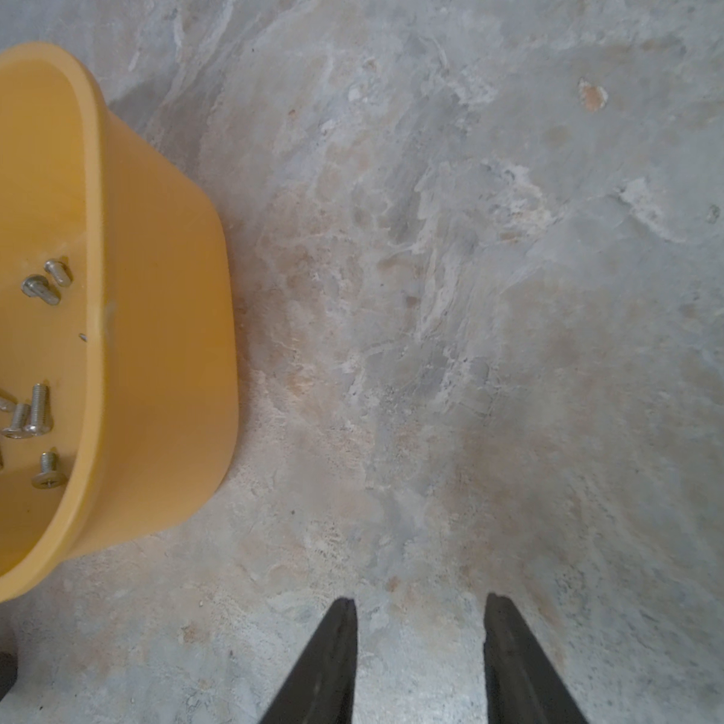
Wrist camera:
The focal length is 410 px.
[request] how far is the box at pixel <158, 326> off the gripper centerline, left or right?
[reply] Best guess: 8.1 cm left.
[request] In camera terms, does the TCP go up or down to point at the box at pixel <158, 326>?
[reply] It's up.
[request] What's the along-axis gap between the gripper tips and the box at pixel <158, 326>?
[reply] The box at pixel <158, 326>: 5.6 cm.
